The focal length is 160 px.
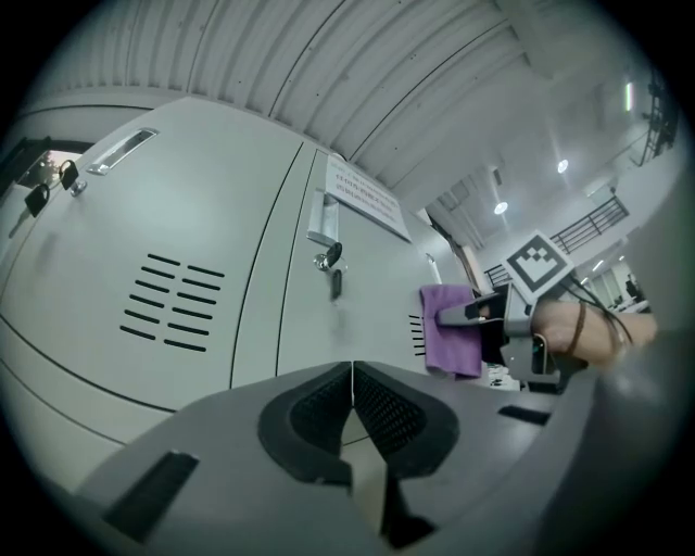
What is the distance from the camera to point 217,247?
4.45 inches

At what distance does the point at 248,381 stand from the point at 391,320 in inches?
6.54

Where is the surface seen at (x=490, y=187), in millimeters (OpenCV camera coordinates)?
(3880, -2536, 3360)

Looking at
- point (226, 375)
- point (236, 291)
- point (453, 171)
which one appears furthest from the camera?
point (453, 171)

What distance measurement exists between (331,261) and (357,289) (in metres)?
0.052

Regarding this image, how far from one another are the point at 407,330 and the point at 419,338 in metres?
0.030

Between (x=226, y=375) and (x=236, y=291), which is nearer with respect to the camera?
(x=226, y=375)

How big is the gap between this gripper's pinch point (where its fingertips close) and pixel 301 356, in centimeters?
4.9

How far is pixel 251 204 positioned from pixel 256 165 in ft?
0.255

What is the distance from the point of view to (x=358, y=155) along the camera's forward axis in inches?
46.59

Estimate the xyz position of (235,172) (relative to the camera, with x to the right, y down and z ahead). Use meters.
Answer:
(-0.135, -0.126, 0.149)

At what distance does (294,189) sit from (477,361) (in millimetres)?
337

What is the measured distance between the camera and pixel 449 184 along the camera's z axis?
111.6cm

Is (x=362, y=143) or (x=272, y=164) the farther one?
(x=362, y=143)

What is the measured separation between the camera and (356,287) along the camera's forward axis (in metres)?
0.189

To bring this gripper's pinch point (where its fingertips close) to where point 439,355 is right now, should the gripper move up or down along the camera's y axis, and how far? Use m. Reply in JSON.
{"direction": "down", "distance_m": 0.061}

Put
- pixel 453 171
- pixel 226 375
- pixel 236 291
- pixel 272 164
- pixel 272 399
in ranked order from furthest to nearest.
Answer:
pixel 453 171
pixel 272 164
pixel 236 291
pixel 226 375
pixel 272 399

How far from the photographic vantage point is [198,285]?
94mm

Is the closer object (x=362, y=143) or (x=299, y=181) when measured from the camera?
(x=299, y=181)

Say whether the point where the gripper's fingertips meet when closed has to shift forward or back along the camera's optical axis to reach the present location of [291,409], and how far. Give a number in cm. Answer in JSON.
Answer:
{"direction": "back", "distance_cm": 5.7}

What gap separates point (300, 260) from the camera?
0.158 meters

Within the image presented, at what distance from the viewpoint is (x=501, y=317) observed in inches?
5.96

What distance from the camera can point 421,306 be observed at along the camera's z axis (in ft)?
0.861

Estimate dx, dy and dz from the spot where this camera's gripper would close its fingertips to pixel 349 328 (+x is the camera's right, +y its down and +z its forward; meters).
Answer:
(-0.009, -0.004, 0.049)

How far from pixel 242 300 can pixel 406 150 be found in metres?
1.585

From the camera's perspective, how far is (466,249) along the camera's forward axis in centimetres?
512.3

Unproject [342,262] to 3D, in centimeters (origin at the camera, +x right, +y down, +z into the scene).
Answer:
(-0.9, -2.0, 19.3)
